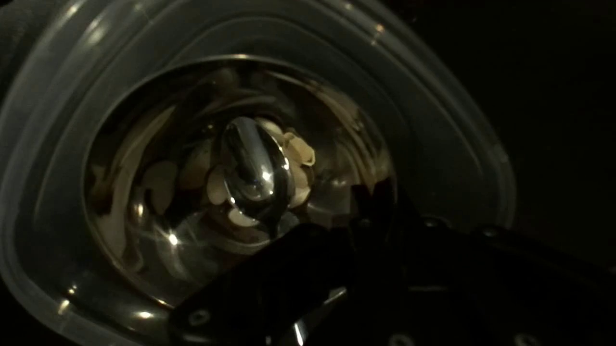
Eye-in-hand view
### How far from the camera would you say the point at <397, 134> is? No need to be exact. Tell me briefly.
The estimated depth of the point at <397, 134> from the camera is 8 inches.

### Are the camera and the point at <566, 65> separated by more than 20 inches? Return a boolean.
False

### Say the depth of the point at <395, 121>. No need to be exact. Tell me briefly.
Seen from the camera, the point at <395, 121> lies at a depth of 8 inches.

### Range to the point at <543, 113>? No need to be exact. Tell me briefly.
From where the picture was taken, the point at <543, 113> is about 8 inches away.

